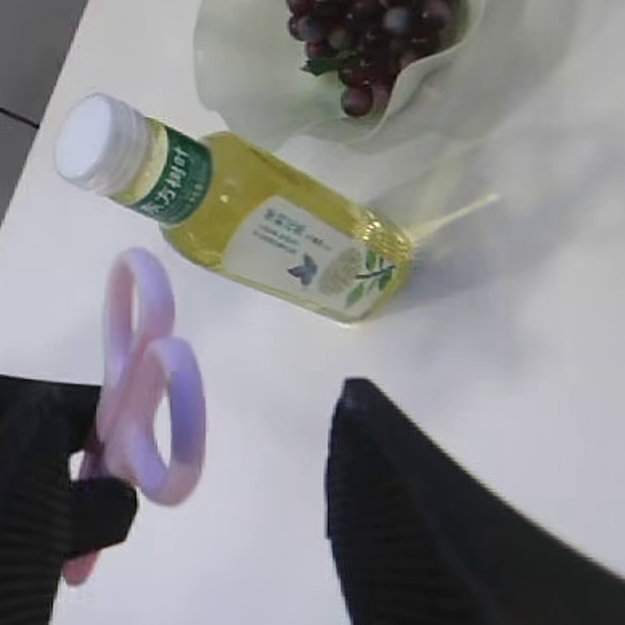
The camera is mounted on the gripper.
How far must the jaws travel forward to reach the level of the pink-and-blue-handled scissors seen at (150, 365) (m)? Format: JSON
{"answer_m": 0.036}
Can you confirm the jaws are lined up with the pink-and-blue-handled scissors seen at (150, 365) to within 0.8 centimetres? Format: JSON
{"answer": false}
